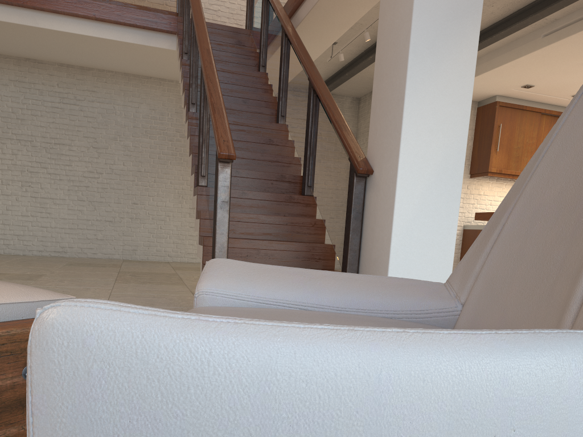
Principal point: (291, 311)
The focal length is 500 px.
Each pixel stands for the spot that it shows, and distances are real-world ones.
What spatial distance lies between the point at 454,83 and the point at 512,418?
2904 millimetres

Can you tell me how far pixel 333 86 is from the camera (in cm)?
771

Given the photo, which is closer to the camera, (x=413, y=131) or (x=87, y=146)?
(x=413, y=131)

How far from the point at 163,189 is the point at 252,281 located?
24.1ft

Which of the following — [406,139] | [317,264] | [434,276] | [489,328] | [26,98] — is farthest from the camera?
[26,98]

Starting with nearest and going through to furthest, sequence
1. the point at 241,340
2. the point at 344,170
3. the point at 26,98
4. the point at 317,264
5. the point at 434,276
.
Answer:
the point at 241,340 → the point at 434,276 → the point at 344,170 → the point at 317,264 → the point at 26,98

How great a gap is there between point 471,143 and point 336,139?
505 cm

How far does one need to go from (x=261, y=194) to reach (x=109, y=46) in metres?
4.15

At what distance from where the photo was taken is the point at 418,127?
2.88 metres

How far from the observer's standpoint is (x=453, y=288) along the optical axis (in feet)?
3.88

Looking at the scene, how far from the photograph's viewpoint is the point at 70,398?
43 cm

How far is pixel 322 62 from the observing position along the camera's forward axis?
7.12 m

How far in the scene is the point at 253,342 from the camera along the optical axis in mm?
433

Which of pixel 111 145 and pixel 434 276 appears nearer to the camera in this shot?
pixel 434 276

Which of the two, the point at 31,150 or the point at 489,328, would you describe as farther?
the point at 31,150

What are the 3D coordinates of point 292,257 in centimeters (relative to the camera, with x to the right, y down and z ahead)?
(1, -40, 368)

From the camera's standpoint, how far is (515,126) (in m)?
7.51

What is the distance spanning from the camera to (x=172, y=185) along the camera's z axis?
8.09m

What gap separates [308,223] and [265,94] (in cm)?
247

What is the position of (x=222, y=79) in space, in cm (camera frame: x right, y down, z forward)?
(-76, -254, 545)

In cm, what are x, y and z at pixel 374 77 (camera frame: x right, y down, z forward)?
(54, -150, 319)

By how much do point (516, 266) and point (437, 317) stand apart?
0.23 metres

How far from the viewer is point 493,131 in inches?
290
